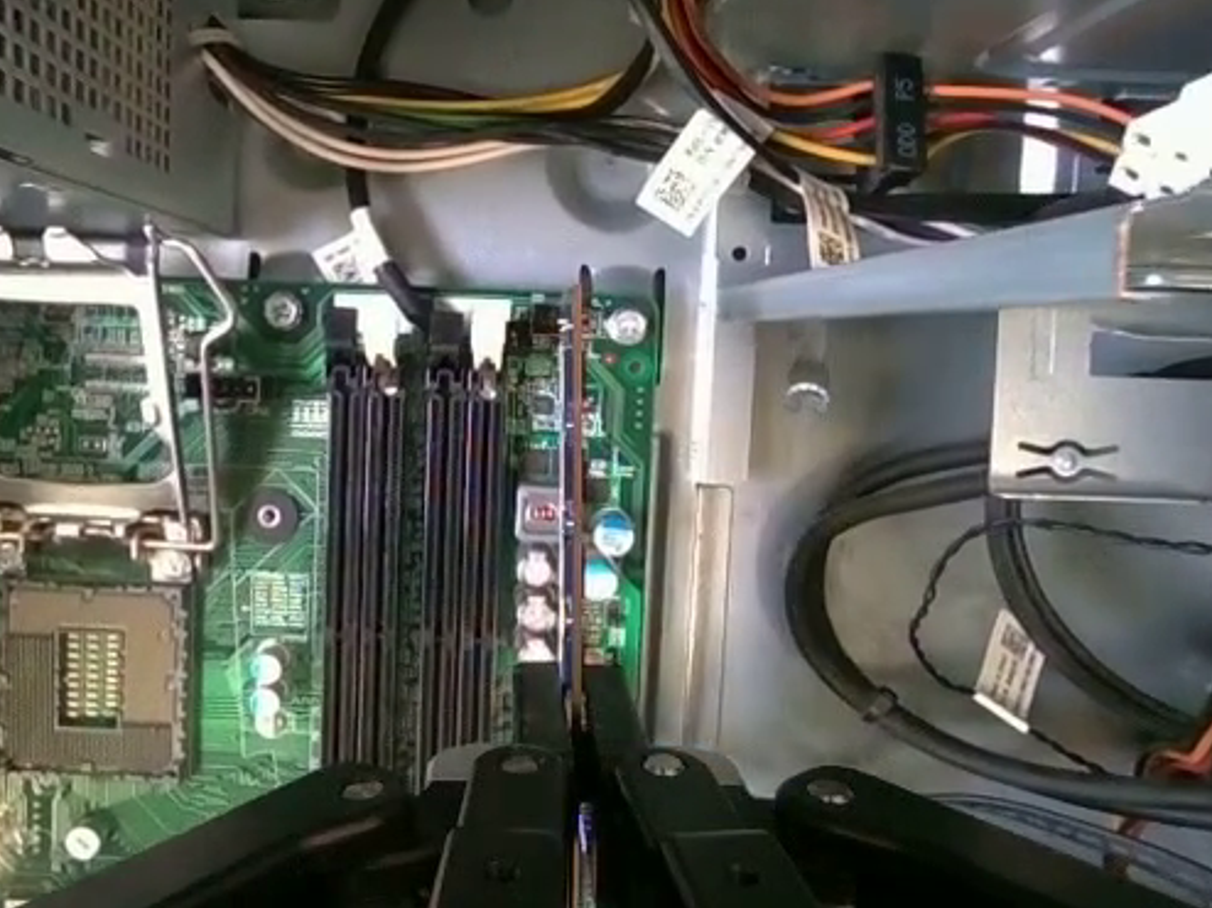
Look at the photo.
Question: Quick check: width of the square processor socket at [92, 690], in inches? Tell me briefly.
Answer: Edge to edge, the square processor socket at [92, 690] spans 1.6 in.

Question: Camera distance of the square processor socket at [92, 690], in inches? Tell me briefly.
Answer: The square processor socket at [92, 690] is at a depth of 8.2 in.

